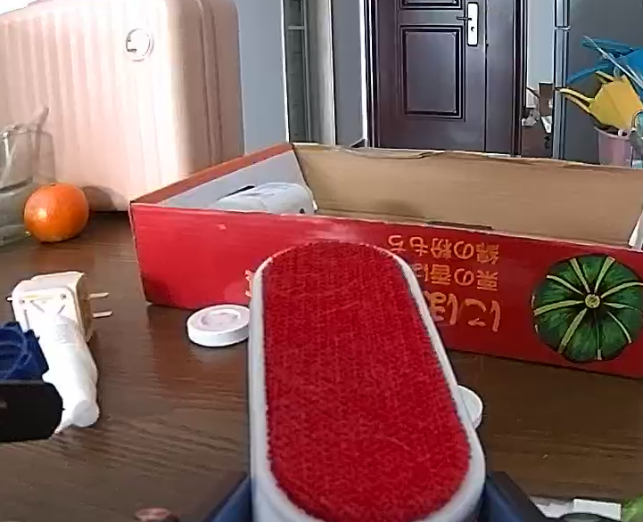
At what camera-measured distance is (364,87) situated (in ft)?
15.92

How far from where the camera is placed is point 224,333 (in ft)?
1.23

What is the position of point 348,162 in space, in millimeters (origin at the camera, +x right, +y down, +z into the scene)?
(23, -88, 590)

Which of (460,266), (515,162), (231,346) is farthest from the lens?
(515,162)

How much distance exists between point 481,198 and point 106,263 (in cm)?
31.6

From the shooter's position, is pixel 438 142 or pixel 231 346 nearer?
pixel 231 346

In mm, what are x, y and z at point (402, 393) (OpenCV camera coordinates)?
(18, 29, 145)

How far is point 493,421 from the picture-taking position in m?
0.29

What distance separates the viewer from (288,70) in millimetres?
3744

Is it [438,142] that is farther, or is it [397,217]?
[438,142]

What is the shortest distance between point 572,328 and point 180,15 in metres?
0.45

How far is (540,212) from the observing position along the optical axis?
0.53m

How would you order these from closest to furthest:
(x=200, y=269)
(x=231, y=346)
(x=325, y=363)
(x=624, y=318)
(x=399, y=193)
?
(x=325, y=363) < (x=624, y=318) < (x=231, y=346) < (x=200, y=269) < (x=399, y=193)

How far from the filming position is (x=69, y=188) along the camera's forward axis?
0.60 meters

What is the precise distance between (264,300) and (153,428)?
0.15 meters

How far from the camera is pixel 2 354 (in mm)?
209

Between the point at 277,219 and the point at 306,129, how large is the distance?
3826 mm

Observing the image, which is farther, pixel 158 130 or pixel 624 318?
pixel 158 130

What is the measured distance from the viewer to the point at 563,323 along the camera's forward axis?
12.63 inches

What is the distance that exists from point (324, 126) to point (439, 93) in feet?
3.54

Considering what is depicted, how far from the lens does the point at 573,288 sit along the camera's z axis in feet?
1.02

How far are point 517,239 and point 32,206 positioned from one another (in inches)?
18.15

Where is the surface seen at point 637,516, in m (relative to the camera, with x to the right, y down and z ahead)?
(0.100, 0.079, 0.182)
